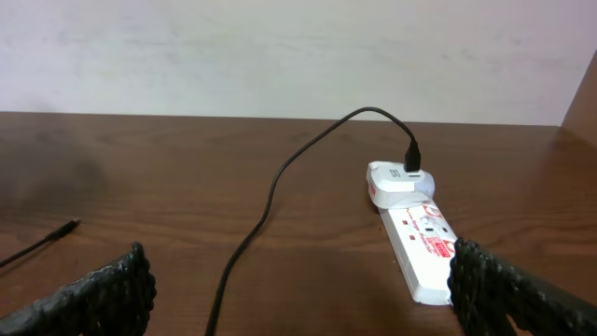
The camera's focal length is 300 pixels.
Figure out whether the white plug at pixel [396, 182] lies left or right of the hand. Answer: right
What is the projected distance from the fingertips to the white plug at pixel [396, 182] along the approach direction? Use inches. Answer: 8.7 inches
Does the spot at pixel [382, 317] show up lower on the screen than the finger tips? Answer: yes
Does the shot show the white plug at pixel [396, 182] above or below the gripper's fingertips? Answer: above
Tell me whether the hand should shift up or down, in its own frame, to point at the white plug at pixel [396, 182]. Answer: down
